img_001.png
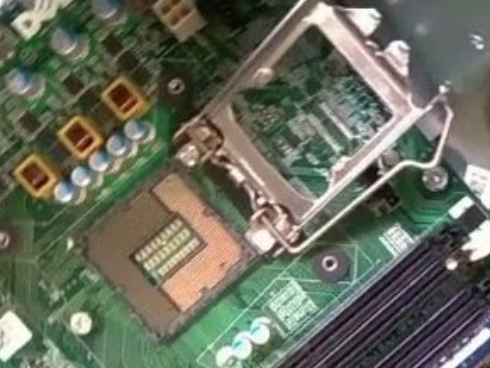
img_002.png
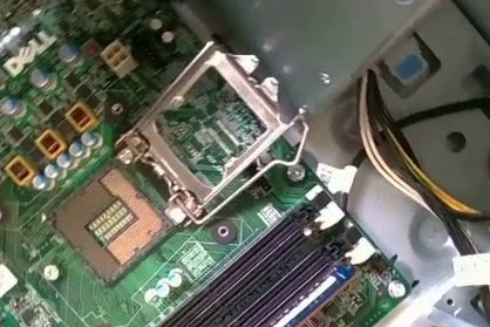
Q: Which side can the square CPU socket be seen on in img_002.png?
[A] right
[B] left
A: [B]
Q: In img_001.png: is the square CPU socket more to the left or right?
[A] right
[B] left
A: [B]
